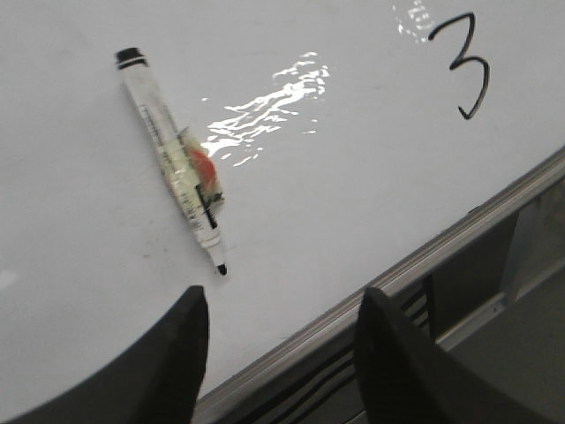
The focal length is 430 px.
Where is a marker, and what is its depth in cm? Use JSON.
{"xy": [179, 172], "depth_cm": 24.1}
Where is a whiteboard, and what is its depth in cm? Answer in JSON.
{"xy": [320, 103], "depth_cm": 27.7}
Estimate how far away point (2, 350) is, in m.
0.261
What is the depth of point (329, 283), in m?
0.303
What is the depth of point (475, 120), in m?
0.305
